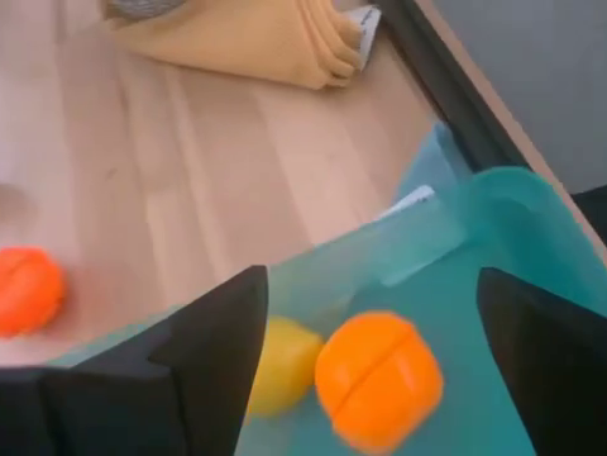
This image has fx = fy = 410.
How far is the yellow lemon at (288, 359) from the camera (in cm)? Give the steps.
Real size ~ 4.2 cm
Edge pixels: (275, 415), (297, 324)
Apparent size = sqrt((297 - 275)**2 + (415 - 324)**2) = 94 px
Depth = focal length * real size / apparent size = 410 * 4.2 / 94 = 18.3 cm
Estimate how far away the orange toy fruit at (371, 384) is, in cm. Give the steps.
Real size ~ 5.0 cm
Edge pixels: (332, 425), (419, 335)
Apparent size = sqrt((419 - 332)**2 + (425 - 335)**2) = 125 px
Depth = focal length * real size / apparent size = 410 * 5.0 / 125 = 16.4 cm
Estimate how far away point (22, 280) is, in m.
0.226
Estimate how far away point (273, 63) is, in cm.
26.6
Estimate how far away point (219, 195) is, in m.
0.261
